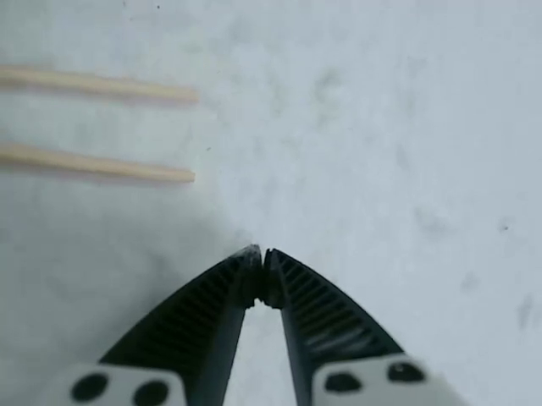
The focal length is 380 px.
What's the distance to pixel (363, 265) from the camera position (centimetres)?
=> Looks like 16.3 centimeters.
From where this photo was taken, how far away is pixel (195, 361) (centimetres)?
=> 8.5 centimeters.
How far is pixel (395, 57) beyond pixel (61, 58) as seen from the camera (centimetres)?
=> Approximately 5.0 centimeters.
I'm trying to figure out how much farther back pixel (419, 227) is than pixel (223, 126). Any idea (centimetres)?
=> I'd say 2.6 centimeters.
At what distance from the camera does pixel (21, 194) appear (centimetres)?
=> About 12.3 centimeters.
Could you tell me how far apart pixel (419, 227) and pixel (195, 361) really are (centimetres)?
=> The distance is about 12.4 centimeters.
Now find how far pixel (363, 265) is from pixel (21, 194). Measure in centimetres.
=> Roughly 12.9 centimeters in a straight line.
